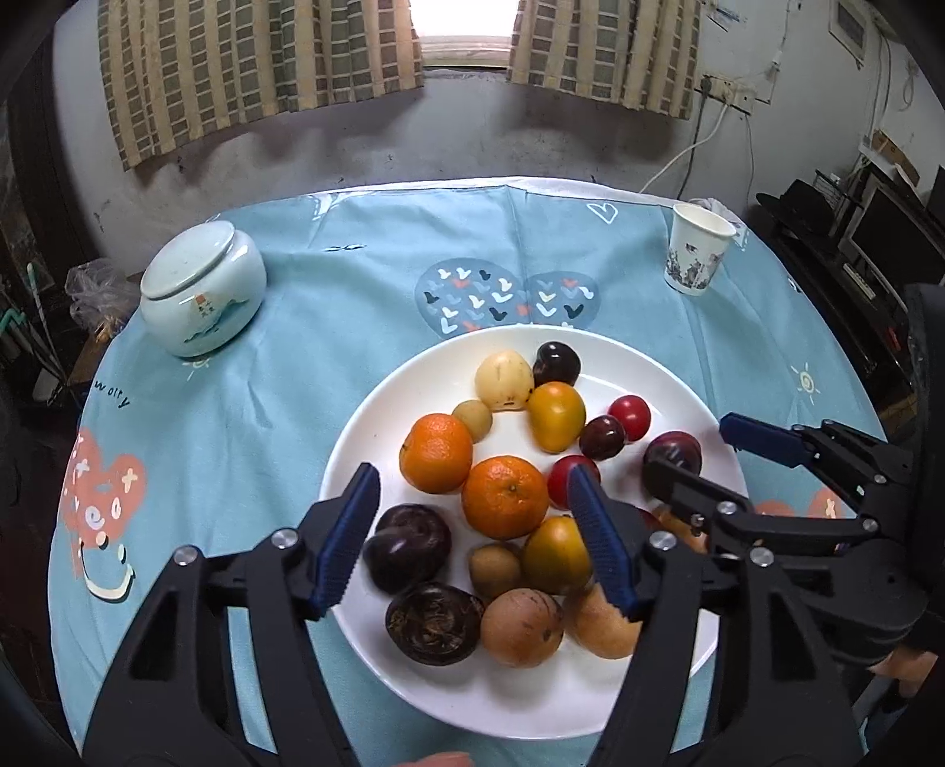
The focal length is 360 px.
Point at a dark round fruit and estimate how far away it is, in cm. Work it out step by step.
Location: (556, 360)
Edges: (533, 365), (580, 362)
Apparent span = √((580 − 533)² + (365 − 362)²) = 47 px
Physical span ≈ 3.1 cm
Depth = focal length × physical span ÷ apparent span = 360 × 3.1 ÷ 47 = 23.7 cm
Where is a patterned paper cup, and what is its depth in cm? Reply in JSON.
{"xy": [700, 238], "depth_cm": 28.3}
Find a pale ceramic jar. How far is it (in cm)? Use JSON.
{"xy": [205, 283], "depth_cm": 23.1}
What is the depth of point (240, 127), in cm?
63.3
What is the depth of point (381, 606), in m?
0.157
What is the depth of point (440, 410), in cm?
23.3
